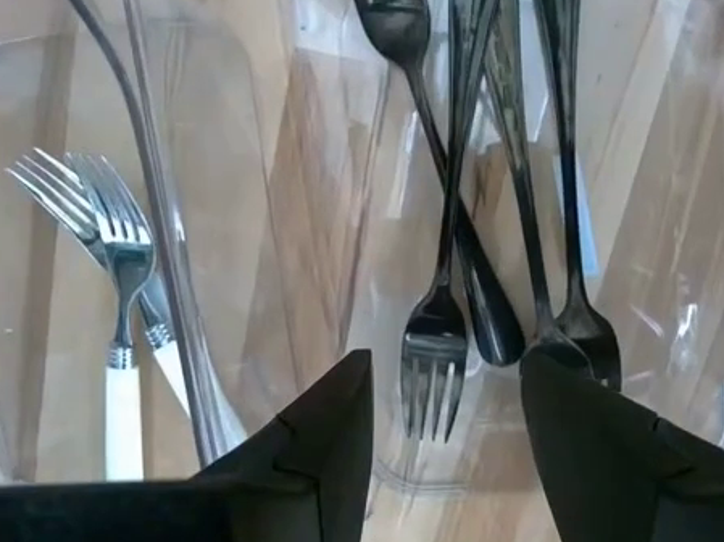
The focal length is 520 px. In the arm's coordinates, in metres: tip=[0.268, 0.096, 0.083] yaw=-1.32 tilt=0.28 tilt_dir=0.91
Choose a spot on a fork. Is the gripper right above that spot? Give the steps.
Fork: pixel (436, 344)
Where the gripper would land: (480, 299)
Offset right in the picture ≈ -0.016 m
Offset up in the picture ≈ -0.018 m
Picture right, in the arm's axes = (cos(yaw), sin(yaw)) = (cos(-1.32), sin(-1.32)) = (0.248, -0.969)
Picture up, in the arm's axes = (-sin(yaw), cos(yaw)) = (0.969, 0.248)
Move = offset right × picture right + offset up × picture up = -0.016 × (0.248, -0.969) + (-0.018) × (0.969, 0.248) = (-0.021, 0.011) m
New position = tip + move = (0.268, 0.096) + (-0.021, 0.011) = (0.247, 0.107) m
Distance to move = √((-0.021)² + 0.011²) = 0.024 m
Lined up (within 0.02 m)? 0.024 ≥ 0.02, so no
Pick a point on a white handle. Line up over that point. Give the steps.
White handle: pixel (123, 425)
Where the gripper would land: (480, 299)
Offset right in the picture ≈ -0.157 m
Offset up in the picture ≈ -0.063 m
Picture right, in the arm's axes = (cos(yaw), sin(yaw)) = (cos(-1.32), sin(-1.32)) = (0.248, -0.969)
Picture up, in the arm's axes = (-sin(yaw), cos(yaw)) = (0.969, 0.248)
Move = offset right × picture right + offset up × picture up = -0.157 × (0.248, -0.969) + (-0.063) × (0.969, 0.248) = (-0.100, 0.137) m
New position = tip + move = (0.268, 0.096) + (-0.100, 0.137) = (0.168, 0.233) m
Distance to move = √((-0.100)² + 0.137²) = 0.170 m
Lined up before the move (within 0.02 m)? 0.170 ≥ 0.02, so no
